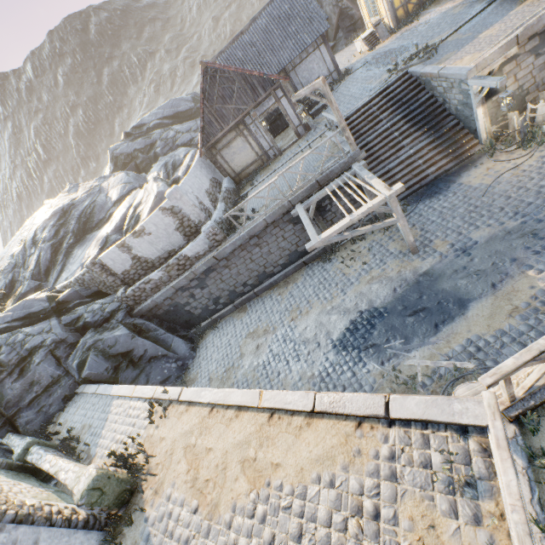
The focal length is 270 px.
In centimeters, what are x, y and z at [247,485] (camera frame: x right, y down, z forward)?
(-50, 421, 538)

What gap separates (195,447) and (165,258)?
10.1 metres

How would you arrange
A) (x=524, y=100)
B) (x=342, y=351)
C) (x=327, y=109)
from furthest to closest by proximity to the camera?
(x=327, y=109)
(x=524, y=100)
(x=342, y=351)

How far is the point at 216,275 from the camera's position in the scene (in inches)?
561

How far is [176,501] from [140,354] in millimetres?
9051

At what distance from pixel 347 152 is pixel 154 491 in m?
12.8

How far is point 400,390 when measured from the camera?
7852mm

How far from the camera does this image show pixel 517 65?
10.2 metres

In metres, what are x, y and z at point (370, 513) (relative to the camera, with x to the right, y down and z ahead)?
(1.46, 3.57, 4.04)

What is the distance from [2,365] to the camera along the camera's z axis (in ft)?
40.5

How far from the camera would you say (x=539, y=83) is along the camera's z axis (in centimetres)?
1049

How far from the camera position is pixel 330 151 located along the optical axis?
41.8 feet

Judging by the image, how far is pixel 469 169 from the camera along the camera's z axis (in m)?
11.5

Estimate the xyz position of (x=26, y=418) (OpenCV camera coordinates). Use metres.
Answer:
(-11.46, 6.81, 12.71)

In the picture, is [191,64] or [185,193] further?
[191,64]

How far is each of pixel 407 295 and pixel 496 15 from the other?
41.2 ft

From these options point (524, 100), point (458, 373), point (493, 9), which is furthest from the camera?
point (493, 9)

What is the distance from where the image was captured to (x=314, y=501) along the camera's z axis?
455 cm

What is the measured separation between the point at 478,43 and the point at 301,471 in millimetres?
15920

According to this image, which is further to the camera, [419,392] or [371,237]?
[371,237]

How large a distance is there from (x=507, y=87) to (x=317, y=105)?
1062 cm

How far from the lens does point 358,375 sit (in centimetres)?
883

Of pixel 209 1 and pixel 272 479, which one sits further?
pixel 209 1
